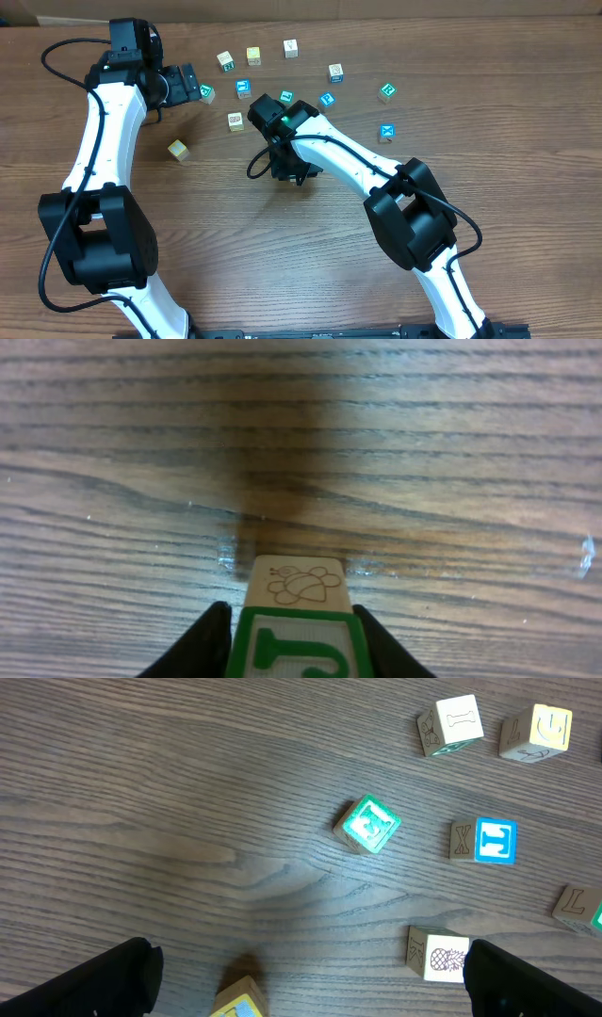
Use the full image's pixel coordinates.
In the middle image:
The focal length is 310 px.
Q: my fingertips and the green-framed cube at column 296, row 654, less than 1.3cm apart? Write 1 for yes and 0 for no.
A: 0
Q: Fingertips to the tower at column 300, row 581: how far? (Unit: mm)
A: 13mm
